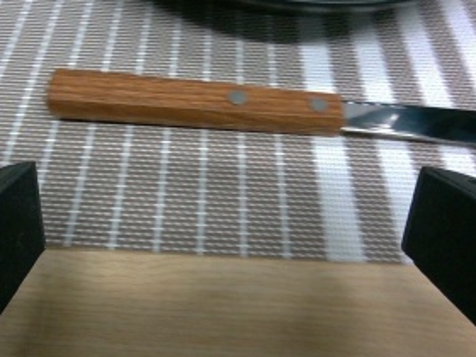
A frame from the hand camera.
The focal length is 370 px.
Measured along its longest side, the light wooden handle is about 10 centimeters.
